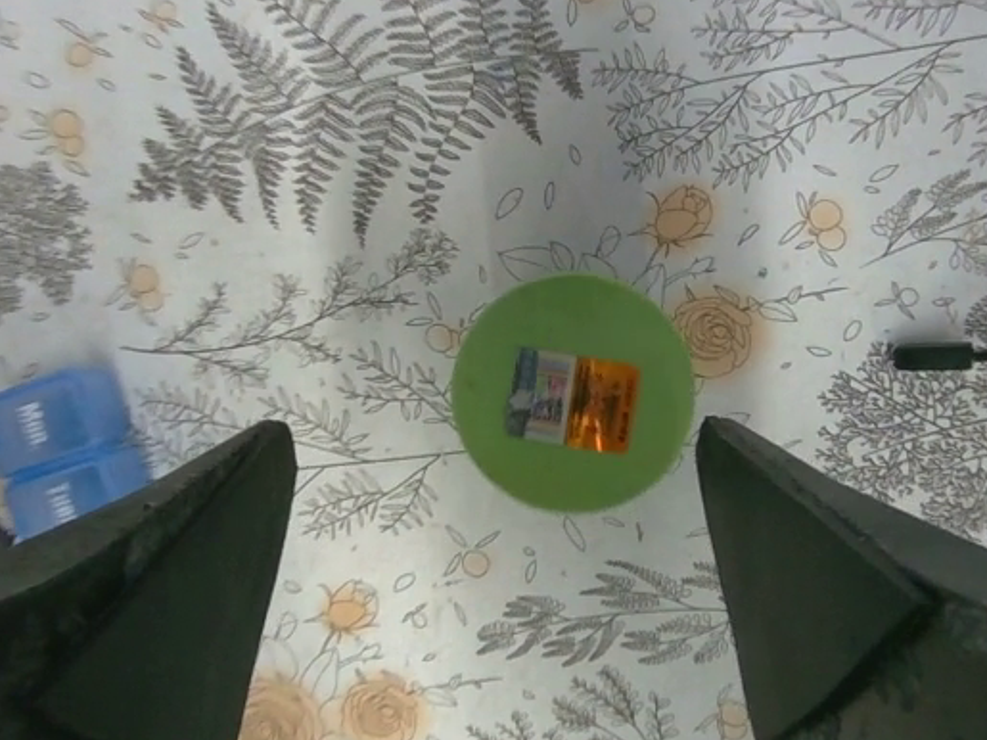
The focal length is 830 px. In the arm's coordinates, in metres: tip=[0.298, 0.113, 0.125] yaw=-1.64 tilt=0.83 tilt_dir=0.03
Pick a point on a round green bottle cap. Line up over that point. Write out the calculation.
Round green bottle cap: at (572, 376)
Spot straight below the gripper: (506, 421)
Error right in the picture ≈ 0.013 m
Error up in the picture ≈ 0.009 m
Picture right, in the arm's axes = (cos(yaw), sin(yaw)) = (cos(-1.64), sin(-1.64)) = (-0.069, -0.998)
Picture up, in the arm's axes = (-sin(yaw), cos(yaw)) = (0.998, -0.069)
Move = error right × picture right + error up × picture up = 0.013 × (-0.069, -0.998) + 0.009 × (0.998, -0.069) = (0.008, -0.014) m
Goal = tip + move = (0.298, 0.113) + (0.008, -0.014) = (0.306, 0.099) m
Length of the move = √(0.008² + (-0.014)²) = 0.016 m
Lined up to begin with (within 0.02 m)? 0.016 < 0.02, so yes
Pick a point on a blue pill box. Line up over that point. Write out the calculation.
Blue pill box: at (52, 418)
Spot straight below the gripper: (506, 421)
Error right in the picture ≈ -0.156 m
Error up in the picture ≈ -0.014 m
Picture right, in the arm's axes = (cos(yaw), sin(yaw)) = (cos(-1.64), sin(-1.64)) = (-0.069, -0.998)
Picture up, in the arm's axes = (-sin(yaw), cos(yaw)) = (0.998, -0.069)
Move = error right × picture right + error up × picture up = -0.156 × (-0.069, -0.998) + (-0.014) × (0.998, -0.069) = (-0.003, 0.157) m
Goal = tip + move = (0.298, 0.113) + (-0.003, 0.157) = (0.295, 0.270) m
Length of the move = √((-0.003)² + 0.157²) = 0.157 m
Lined up to begin with (within 0.02 m)? 0.157 ≥ 0.02, so no
